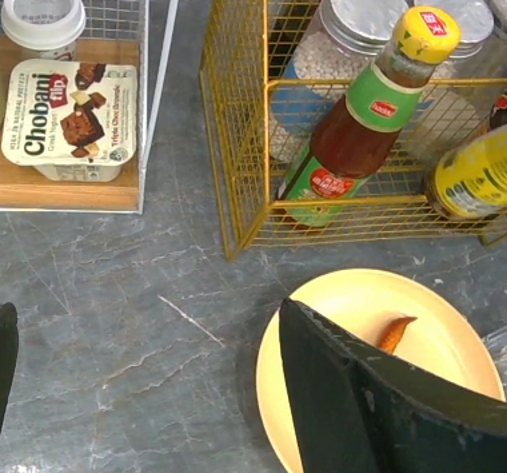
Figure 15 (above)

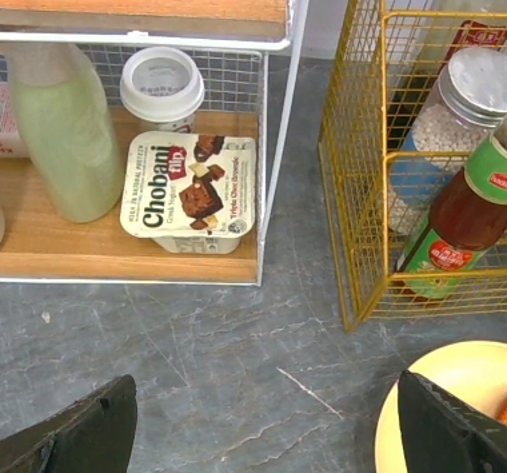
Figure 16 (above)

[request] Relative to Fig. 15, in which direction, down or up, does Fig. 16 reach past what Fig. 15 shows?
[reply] Up.
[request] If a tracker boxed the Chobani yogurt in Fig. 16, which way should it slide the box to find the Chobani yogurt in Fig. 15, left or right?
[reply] Left.
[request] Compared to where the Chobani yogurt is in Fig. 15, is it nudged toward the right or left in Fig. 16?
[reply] Right.
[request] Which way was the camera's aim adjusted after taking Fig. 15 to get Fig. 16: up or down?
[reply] Up.
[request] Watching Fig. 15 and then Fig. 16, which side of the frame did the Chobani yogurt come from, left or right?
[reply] Left.
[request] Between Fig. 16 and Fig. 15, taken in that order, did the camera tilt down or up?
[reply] Down.
